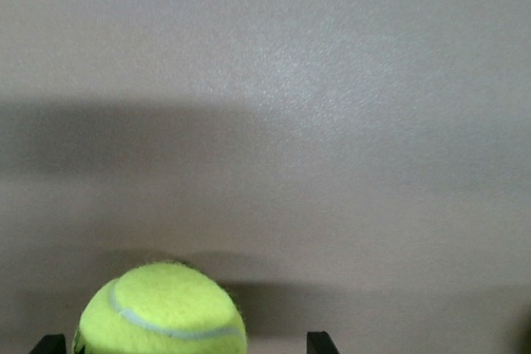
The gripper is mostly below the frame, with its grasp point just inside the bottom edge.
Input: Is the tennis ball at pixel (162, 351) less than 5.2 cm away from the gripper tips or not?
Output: Yep.
